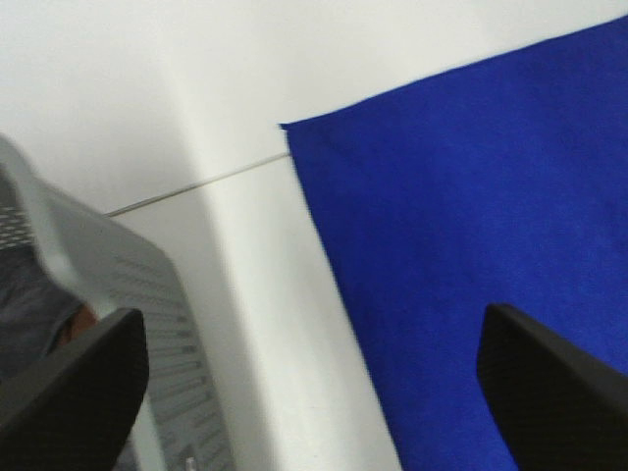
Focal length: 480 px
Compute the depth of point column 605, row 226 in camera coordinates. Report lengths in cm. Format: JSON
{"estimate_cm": 36.7}

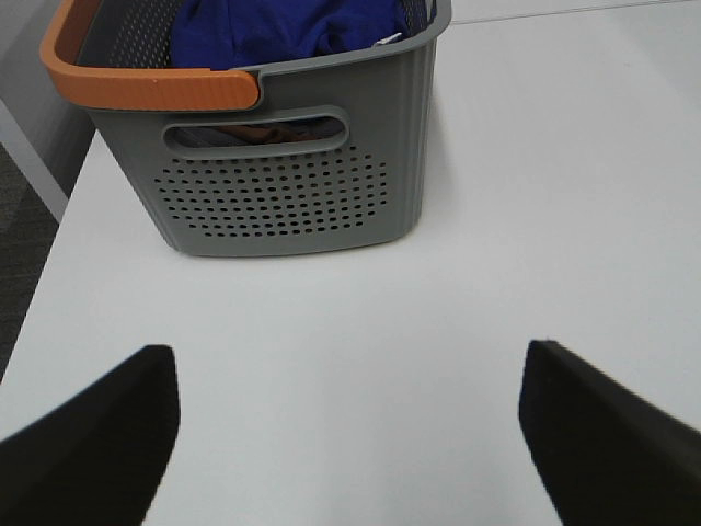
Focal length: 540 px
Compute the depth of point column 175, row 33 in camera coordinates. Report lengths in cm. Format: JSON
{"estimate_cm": 53.8}

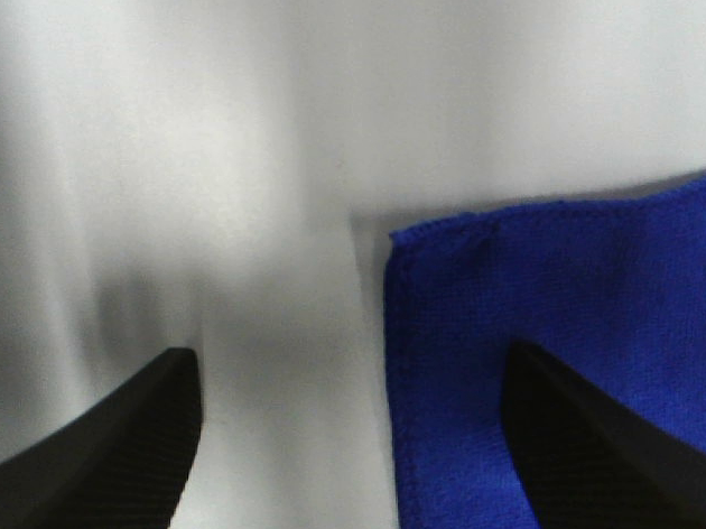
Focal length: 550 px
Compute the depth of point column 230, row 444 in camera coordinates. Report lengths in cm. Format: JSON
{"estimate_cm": 13.4}

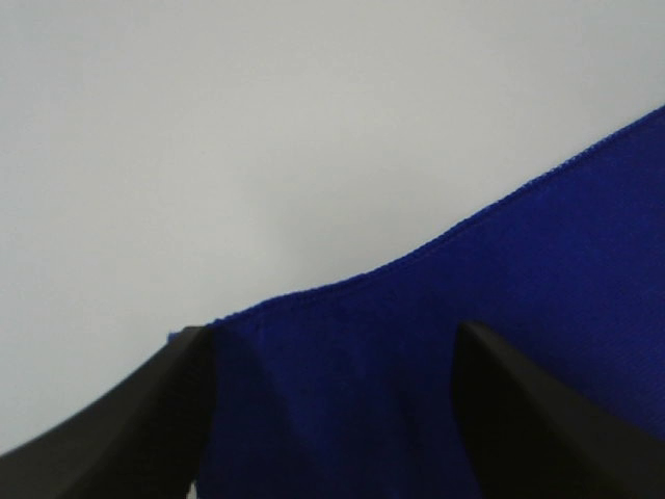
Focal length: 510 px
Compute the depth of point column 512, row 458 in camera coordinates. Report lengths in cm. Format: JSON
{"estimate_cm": 8.9}

